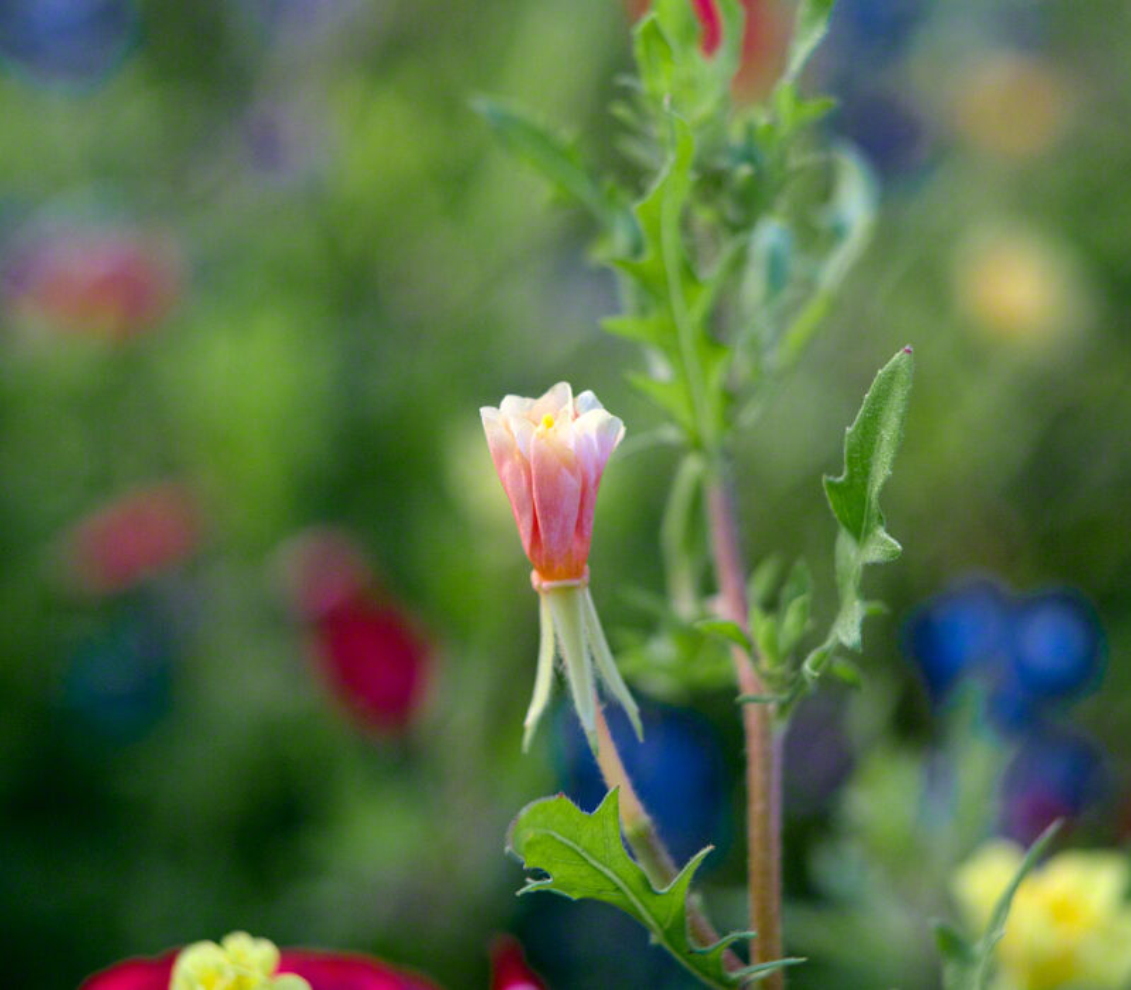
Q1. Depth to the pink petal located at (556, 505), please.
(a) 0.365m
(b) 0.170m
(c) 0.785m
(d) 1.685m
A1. (b)

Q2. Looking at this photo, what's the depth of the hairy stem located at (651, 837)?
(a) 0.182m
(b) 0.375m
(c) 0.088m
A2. (a)

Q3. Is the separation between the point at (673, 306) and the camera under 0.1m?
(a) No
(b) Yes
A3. (a)

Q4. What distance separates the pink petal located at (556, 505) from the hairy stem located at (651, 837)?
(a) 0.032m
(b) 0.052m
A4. (a)

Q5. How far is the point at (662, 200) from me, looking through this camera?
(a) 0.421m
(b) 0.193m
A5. (b)

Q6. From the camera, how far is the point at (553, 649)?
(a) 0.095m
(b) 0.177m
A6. (b)

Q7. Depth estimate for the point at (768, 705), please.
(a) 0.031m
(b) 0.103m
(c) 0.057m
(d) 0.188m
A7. (d)

